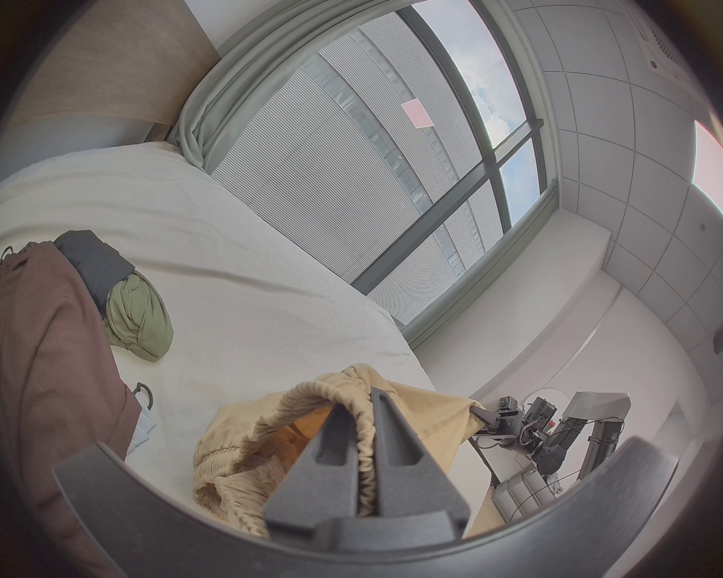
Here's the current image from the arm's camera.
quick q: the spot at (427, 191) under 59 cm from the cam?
No.

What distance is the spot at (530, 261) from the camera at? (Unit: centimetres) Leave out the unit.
179.5

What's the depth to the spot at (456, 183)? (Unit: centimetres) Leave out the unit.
143.4

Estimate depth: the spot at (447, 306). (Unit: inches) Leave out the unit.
74.2

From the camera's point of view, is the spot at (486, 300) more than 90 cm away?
Yes.

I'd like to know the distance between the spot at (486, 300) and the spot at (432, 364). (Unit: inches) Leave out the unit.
36.9

